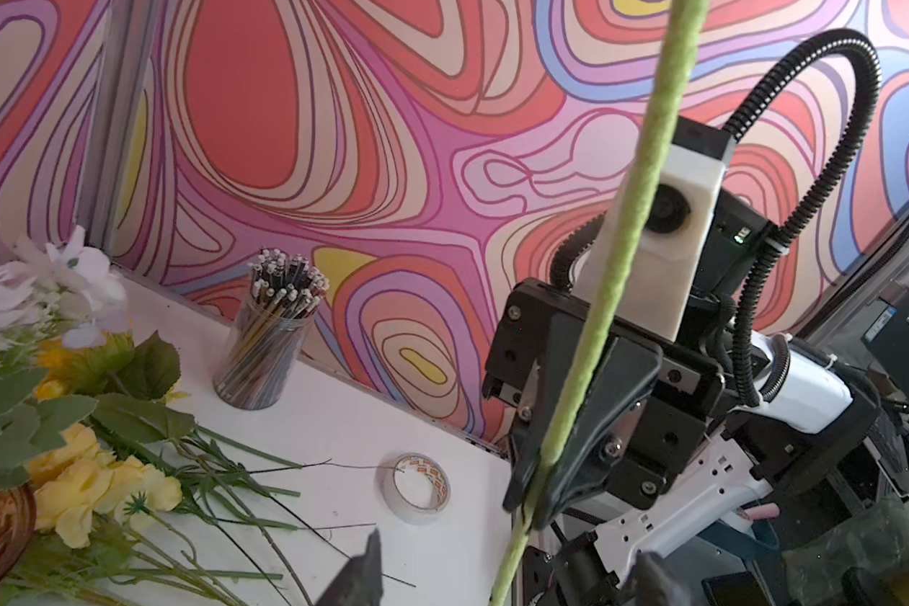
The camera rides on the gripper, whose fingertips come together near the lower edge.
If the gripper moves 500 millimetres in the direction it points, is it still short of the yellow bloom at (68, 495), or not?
no
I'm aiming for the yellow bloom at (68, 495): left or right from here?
left
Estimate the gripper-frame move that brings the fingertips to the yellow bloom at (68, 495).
334 millimetres left; 199 millimetres down; 209 millimetres forward
